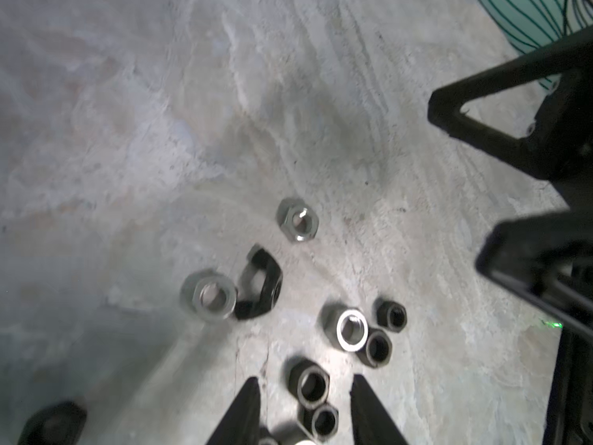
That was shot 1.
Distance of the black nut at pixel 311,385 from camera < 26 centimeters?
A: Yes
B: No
A
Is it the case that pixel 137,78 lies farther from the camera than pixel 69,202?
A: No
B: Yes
B
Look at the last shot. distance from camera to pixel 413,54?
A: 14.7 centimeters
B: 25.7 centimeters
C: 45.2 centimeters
B
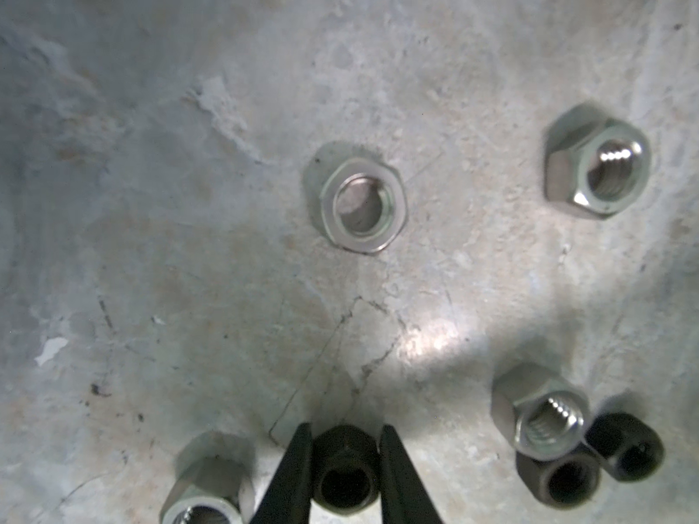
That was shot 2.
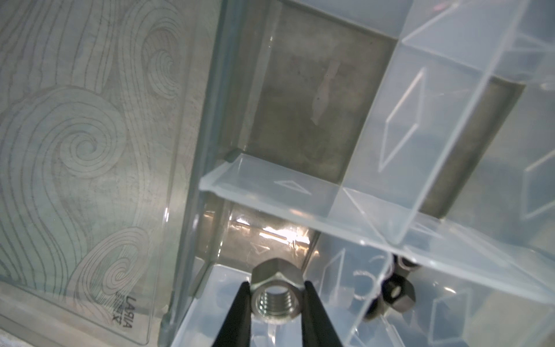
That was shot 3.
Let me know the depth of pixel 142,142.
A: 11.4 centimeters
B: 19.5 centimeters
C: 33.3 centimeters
A
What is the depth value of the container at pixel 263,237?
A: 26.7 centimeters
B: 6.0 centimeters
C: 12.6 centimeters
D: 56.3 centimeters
C
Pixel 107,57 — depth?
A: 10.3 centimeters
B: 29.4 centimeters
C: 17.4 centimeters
A
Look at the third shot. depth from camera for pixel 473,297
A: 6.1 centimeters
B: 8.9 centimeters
B
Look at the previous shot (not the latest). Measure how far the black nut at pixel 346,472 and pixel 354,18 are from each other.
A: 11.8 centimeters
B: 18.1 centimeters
A
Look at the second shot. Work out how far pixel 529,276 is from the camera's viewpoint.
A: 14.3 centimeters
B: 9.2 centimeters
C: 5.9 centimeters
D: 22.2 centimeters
B
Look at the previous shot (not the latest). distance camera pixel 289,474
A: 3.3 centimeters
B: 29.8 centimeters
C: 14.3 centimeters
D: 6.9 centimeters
D
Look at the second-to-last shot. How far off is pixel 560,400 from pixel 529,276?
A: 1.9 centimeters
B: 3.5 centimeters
B
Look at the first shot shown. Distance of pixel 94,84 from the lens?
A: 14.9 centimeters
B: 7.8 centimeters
A
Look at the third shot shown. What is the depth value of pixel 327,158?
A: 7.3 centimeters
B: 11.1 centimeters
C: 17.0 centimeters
B
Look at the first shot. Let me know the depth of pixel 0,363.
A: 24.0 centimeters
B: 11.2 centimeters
B
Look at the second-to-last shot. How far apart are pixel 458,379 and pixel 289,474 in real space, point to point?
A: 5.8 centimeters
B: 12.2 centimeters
A
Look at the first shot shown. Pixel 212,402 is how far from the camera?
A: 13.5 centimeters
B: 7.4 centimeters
A
